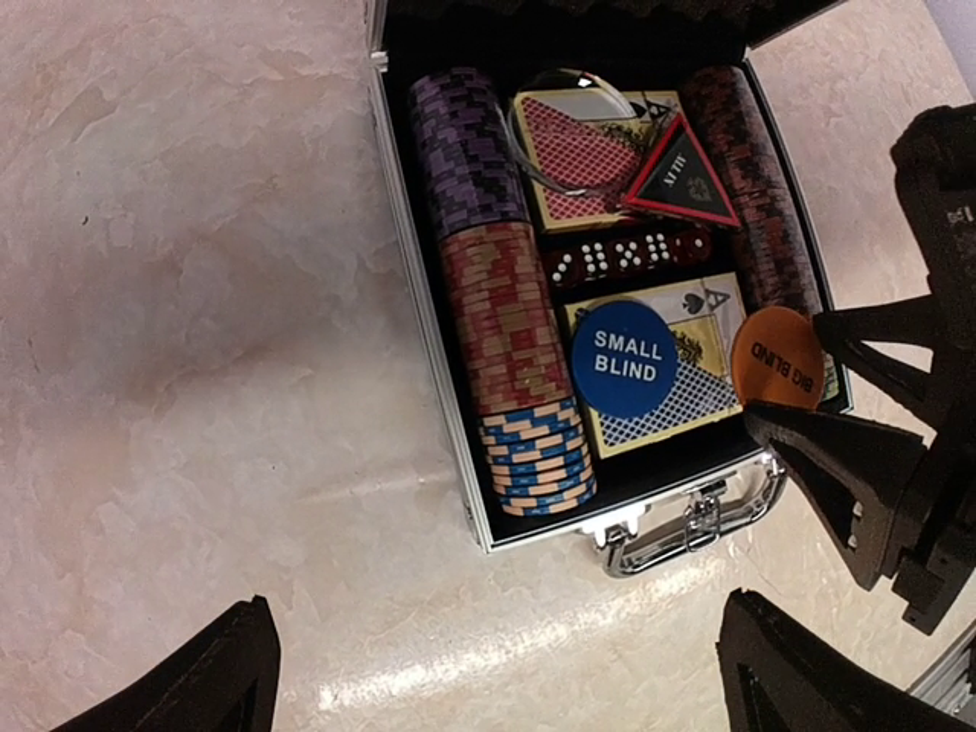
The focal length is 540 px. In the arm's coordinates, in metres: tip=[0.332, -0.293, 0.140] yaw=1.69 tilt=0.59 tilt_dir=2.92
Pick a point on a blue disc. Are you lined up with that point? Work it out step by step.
Blue disc: at (626, 351)
Going straight down, the gripper lands at: (427, 518)
Gap right in the image ≈ 0.078 m
Gap up in the image ≈ 0.067 m
Image right, in the arm's axes = (cos(yaw), sin(yaw)) = (cos(1.69), sin(1.69)) = (-0.119, 0.993)
Image up, in the arm's axes = (-sin(yaw), cos(yaw)) = (-0.993, -0.119)
Move = gap right × image right + gap up × image up = 0.078 × (-0.119, 0.993) + 0.067 × (-0.993, -0.119) = (-0.076, 0.069) m
Goal = tip + move = (0.332, -0.293) + (-0.076, 0.069) = (0.256, -0.224) m
Distance to move = √((-0.076)² + 0.069²) = 0.103 m
Lined up (within 0.02 m)? 0.103 ≥ 0.02, so no
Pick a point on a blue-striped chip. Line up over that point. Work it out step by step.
Blue-striped chip: at (551, 510)
Going straight down, the gripper lands at: (427, 518)
Gap right in the image ≈ 0.040 m
Gap up in the image ≈ 0.008 m
Image right, in the arm's axes = (cos(yaw), sin(yaw)) = (cos(1.69), sin(1.69)) = (-0.119, 0.993)
Image up, in the arm's axes = (-sin(yaw), cos(yaw)) = (-0.993, -0.119)
Move = gap right × image right + gap up × image up = 0.040 × (-0.119, 0.993) + 0.008 × (-0.993, -0.119) = (-0.013, 0.039) m
Goal = tip + move = (0.332, -0.293) + (-0.013, 0.039) = (0.319, -0.254) m
Distance to move = √((-0.013)² + 0.039²) = 0.041 m
Already lined up (within 0.02 m)? 0.041 ≥ 0.02, so no
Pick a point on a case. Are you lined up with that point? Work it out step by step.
Case: at (642, 44)
Going straight down, the gripper lands at: (427, 518)
Gap right in the image ≈ 0.097 m
Gap up in the image ≈ 0.214 m
Image right, in the arm's axes = (cos(yaw), sin(yaw)) = (cos(1.69), sin(1.69)) = (-0.119, 0.993)
Image up, in the arm's axes = (-sin(yaw), cos(yaw)) = (-0.993, -0.119)
Move = gap right × image right + gap up × image up = 0.097 × (-0.119, 0.993) + 0.214 × (-0.993, -0.119) = (-0.224, 0.071) m
Goal = tip + move = (0.332, -0.293) + (-0.224, 0.071) = (0.108, -0.222) m
Distance to move = √((-0.224)² + 0.071²) = 0.235 m
Lined up (within 0.02 m)? 0.235 ≥ 0.02, so no
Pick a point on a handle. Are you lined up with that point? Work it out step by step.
Handle: at (706, 522)
Going straight down, the gripper lands at: (427, 518)
Gap right in the image ≈ 0.126 m
Gap up in the image ≈ -0.011 m
Image right, in the arm's axes = (cos(yaw), sin(yaw)) = (cos(1.69), sin(1.69)) = (-0.119, 0.993)
Image up, in the arm's axes = (-sin(yaw), cos(yaw)) = (-0.993, -0.119)
Move = gap right × image right + gap up × image up = 0.126 × (-0.119, 0.993) + (-0.011) × (-0.993, -0.119) = (-0.004, 0.126) m
Goal = tip + move = (0.332, -0.293) + (-0.004, 0.126) = (0.328, -0.167) m
Distance to move = √((-0.004)² + 0.126²) = 0.126 m
Lined up (within 0.02 m)? 0.126 ≥ 0.02, so no
